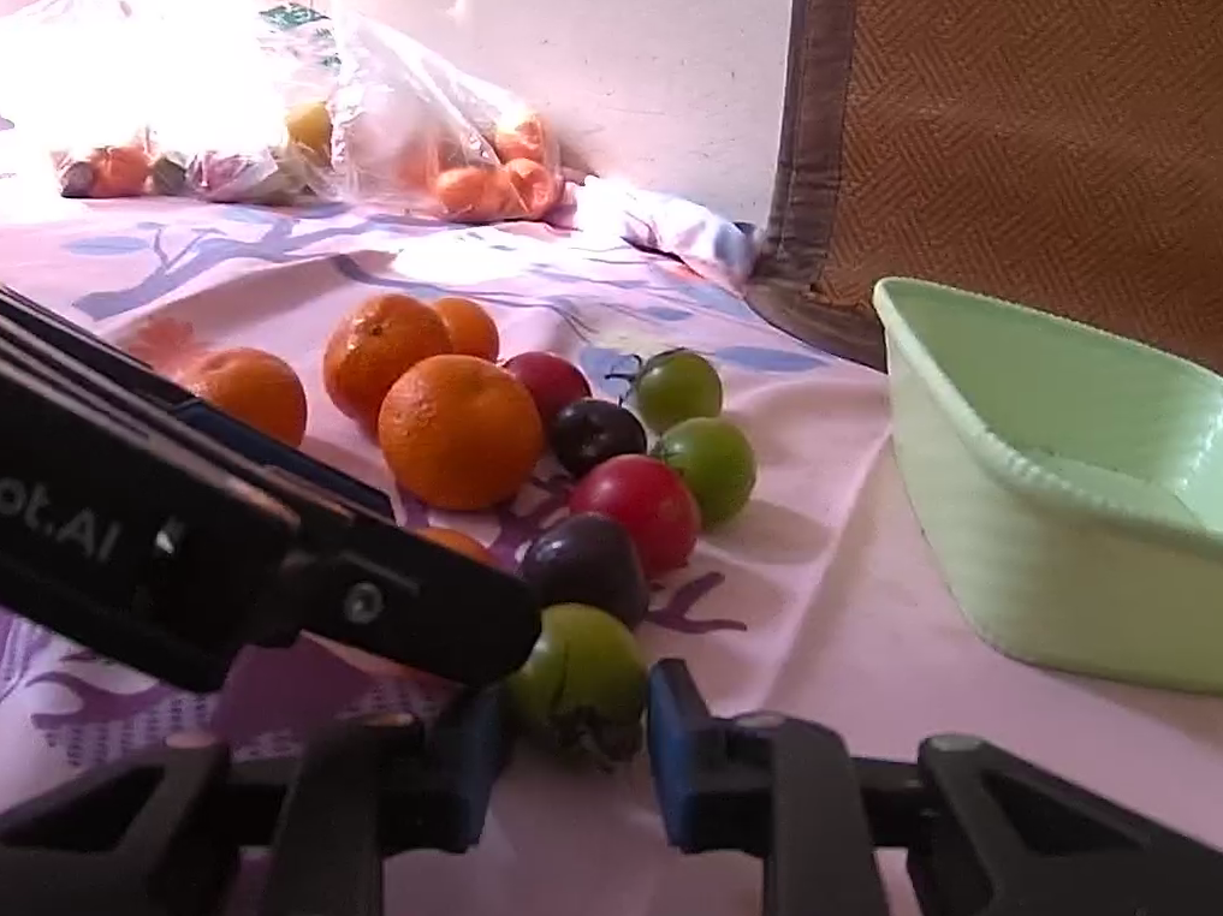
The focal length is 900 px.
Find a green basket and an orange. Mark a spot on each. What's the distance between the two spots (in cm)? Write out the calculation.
Green basket: pixel (1121, 516), depth ≈ 15.6 cm
Orange: pixel (459, 434), depth ≈ 21.3 cm
Difference across the image ≈ 13.8 cm
Depth difference = 21.3 - 15.6 = 5.7 cm
Total distance = √(difference across the image² + depth difference²) = √(13.8² + 5.7²) = 14.9 cm
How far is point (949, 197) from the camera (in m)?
0.417
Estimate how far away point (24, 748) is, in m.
0.136
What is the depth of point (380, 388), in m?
0.238
